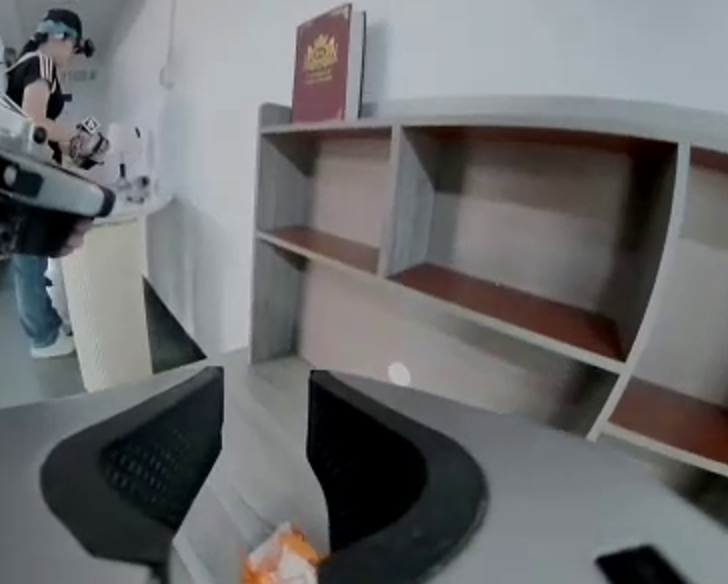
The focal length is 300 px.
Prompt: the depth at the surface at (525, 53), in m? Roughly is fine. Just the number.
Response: 0.34

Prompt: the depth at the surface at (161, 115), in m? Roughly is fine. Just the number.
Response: 1.12

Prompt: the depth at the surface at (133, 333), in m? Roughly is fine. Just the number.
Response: 0.92

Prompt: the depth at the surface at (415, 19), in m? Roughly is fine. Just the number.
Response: 0.40

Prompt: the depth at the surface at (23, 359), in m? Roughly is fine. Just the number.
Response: 0.84

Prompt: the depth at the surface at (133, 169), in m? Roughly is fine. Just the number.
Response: 1.30

